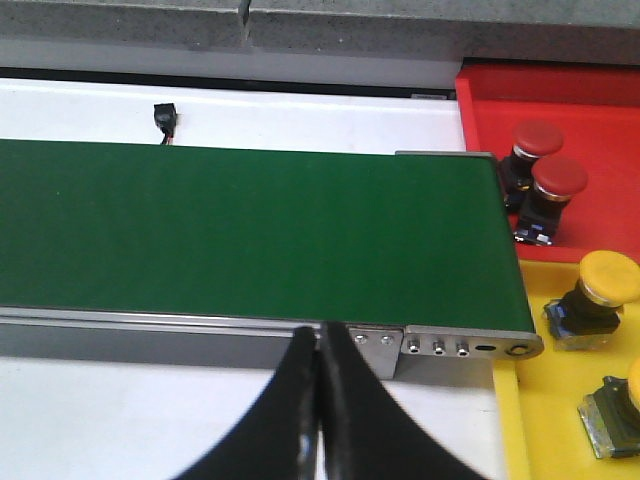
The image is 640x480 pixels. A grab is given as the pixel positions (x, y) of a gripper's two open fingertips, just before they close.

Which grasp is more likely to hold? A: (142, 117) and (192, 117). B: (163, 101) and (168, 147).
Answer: A

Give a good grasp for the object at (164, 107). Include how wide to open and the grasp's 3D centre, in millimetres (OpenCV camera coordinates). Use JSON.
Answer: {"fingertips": [[144, 119], [187, 124]], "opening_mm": 47, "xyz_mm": [-157, -111, 515]}

